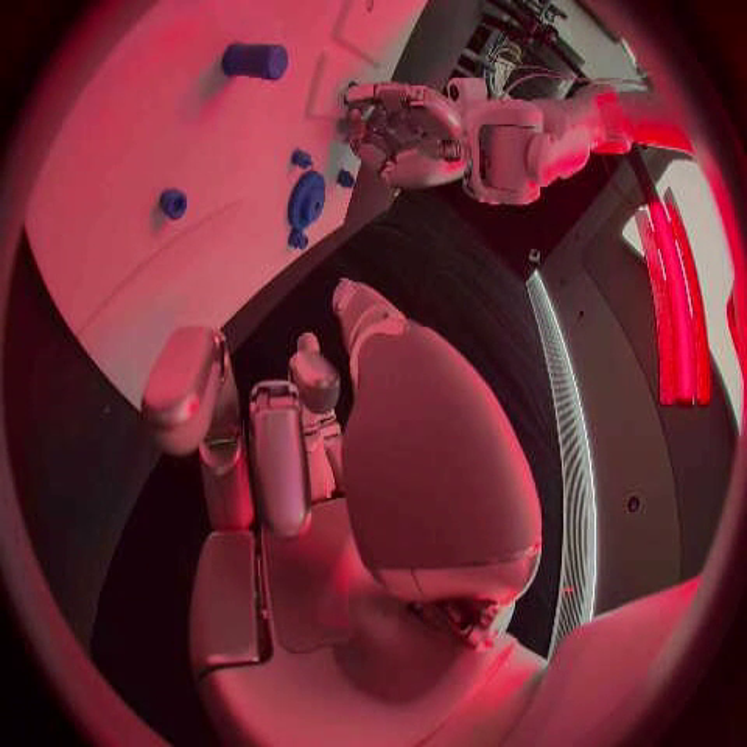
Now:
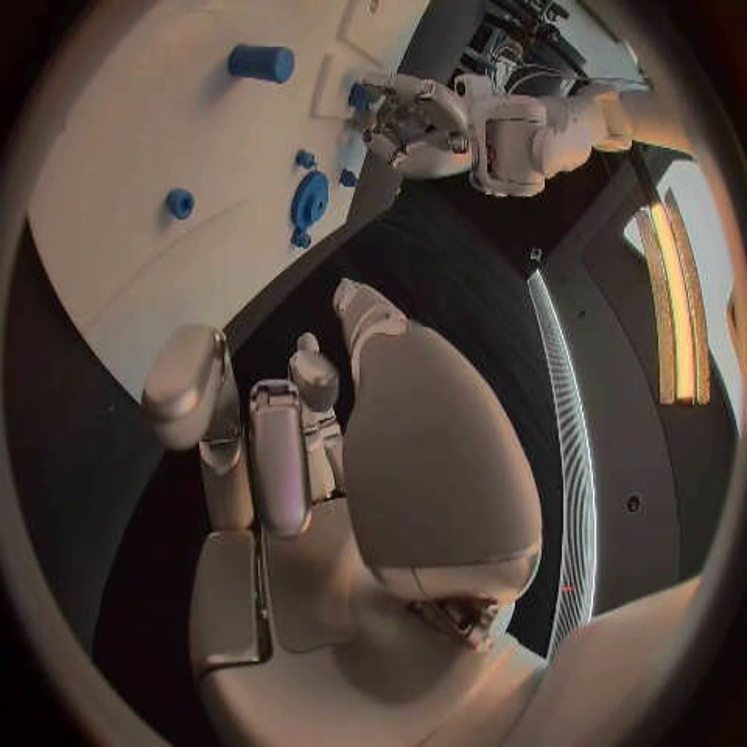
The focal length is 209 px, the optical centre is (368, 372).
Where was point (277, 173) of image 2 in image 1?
[273, 173]
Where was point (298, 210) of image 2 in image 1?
[294, 211]
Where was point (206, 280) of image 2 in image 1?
[201, 280]
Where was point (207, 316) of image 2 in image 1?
[205, 317]
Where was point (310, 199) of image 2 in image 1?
[306, 200]
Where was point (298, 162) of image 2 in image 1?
[294, 162]
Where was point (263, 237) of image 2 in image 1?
[260, 237]
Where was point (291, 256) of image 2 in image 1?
[289, 256]
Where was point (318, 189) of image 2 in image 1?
[314, 189]
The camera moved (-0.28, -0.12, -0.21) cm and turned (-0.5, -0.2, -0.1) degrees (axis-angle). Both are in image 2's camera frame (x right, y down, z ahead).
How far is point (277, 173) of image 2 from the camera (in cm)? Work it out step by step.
Same point in image 1: (273, 173)
Lens distortion: too large to triangulate
Estimated depth: about 15.0 cm
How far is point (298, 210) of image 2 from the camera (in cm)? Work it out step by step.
Same point in image 1: (294, 211)
Lens distortion: too large to triangulate
Estimated depth: about 20.1 cm
